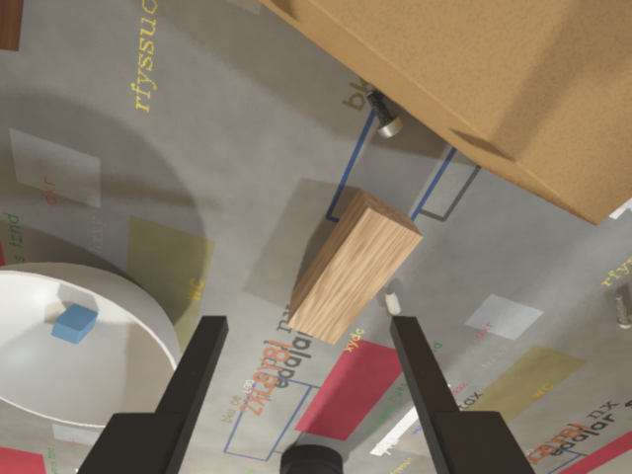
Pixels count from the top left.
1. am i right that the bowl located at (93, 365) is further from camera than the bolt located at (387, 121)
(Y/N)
Y
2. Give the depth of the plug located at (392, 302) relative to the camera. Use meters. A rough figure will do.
0.24 meters
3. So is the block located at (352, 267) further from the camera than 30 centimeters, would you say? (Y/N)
N
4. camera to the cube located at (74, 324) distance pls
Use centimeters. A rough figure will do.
25 centimeters
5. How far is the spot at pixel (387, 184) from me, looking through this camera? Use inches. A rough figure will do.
8 inches
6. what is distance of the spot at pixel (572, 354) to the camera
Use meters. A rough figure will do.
0.29 meters
